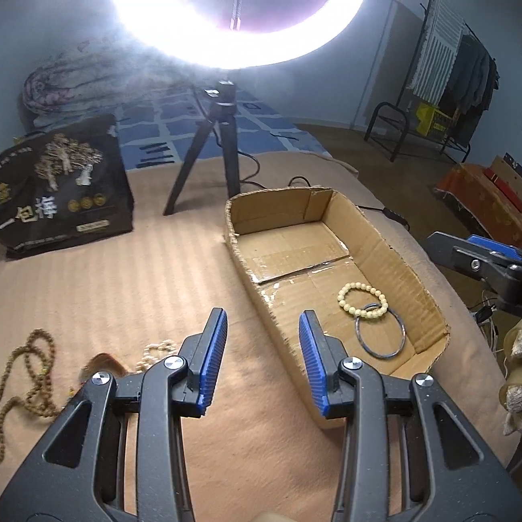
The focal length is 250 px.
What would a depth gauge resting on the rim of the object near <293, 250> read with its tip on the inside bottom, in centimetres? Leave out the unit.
6

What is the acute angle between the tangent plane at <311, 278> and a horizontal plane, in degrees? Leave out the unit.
5

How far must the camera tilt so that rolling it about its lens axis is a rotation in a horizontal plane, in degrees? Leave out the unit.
41

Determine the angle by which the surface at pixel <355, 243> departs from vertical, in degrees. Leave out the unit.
9

